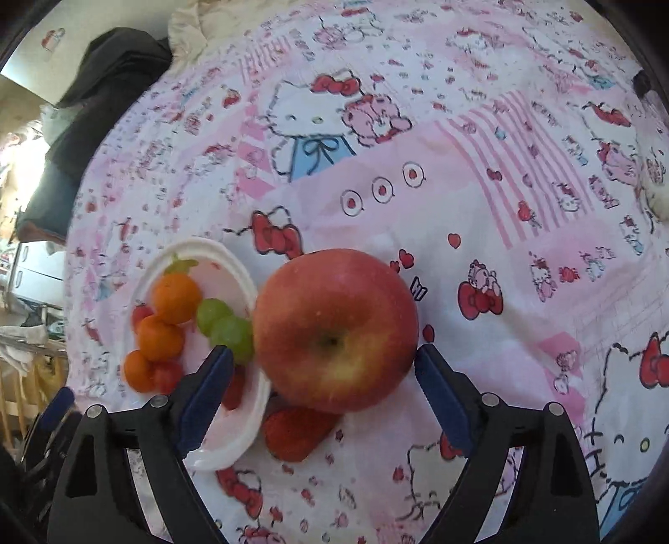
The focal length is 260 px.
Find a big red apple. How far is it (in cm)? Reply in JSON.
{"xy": [334, 327], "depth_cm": 10.0}
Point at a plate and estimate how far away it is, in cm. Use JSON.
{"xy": [224, 282], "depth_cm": 19.1}
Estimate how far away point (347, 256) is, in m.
0.106
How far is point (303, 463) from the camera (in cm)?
13.8
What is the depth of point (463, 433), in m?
0.060
